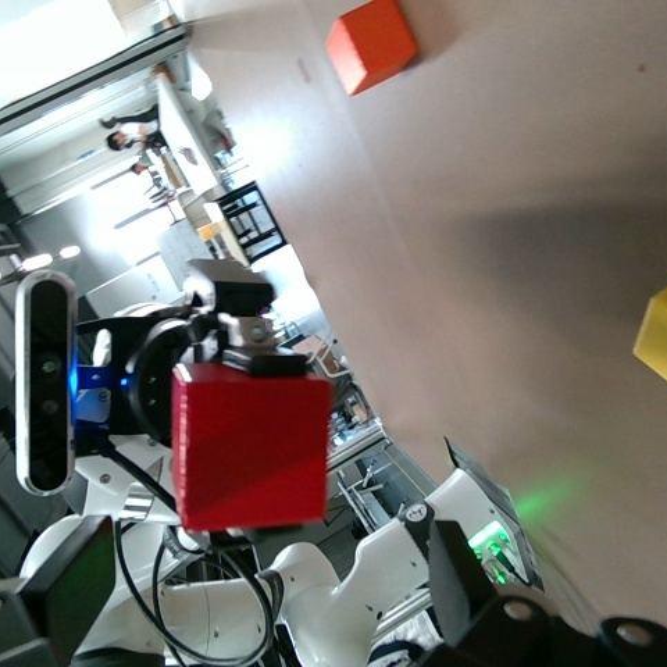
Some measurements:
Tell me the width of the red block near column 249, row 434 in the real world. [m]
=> 0.062
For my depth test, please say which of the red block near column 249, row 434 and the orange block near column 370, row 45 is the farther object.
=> orange block
